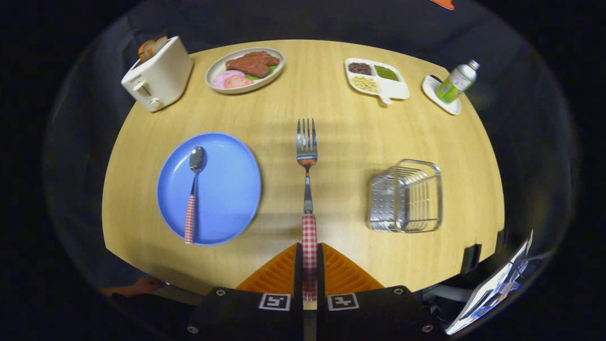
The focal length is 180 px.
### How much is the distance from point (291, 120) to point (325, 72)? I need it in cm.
~18.5 cm

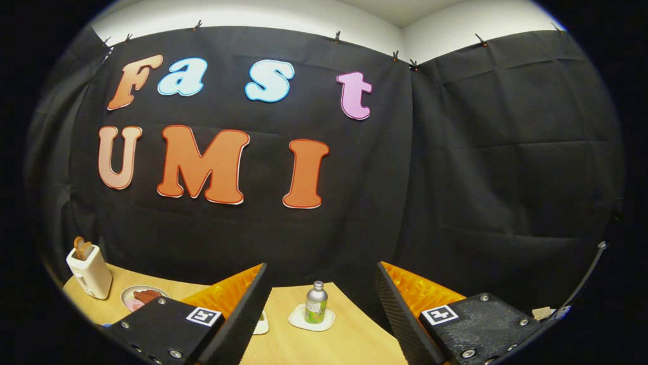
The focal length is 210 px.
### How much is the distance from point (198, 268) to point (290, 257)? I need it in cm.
~37.9 cm

